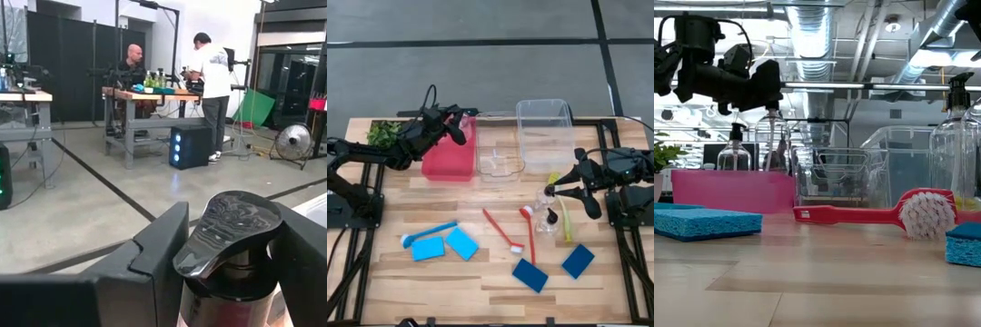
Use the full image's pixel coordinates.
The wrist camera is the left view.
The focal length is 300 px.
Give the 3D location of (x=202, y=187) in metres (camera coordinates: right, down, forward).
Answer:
(0.398, 0.245, 2.968)

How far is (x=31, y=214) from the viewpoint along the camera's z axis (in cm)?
236.6

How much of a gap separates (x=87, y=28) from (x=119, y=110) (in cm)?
209.2

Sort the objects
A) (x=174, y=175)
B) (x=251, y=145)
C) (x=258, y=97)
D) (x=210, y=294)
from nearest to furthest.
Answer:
(x=210, y=294)
(x=174, y=175)
(x=251, y=145)
(x=258, y=97)

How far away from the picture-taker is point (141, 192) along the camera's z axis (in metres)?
2.80

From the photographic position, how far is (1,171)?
2.39 metres

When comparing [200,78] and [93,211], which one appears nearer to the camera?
[93,211]

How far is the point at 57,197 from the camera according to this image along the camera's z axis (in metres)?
2.66

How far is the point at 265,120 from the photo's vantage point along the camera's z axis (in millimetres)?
5483

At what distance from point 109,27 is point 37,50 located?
1207 millimetres

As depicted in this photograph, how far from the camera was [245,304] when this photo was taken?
7.8cm

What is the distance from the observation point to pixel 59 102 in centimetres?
489.9

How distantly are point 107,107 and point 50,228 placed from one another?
1847 mm

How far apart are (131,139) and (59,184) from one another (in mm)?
866

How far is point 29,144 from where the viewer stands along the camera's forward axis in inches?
120.43

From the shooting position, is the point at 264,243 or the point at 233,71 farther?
the point at 233,71

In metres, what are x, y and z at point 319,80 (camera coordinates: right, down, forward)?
(2.461, -1.320, 4.373)
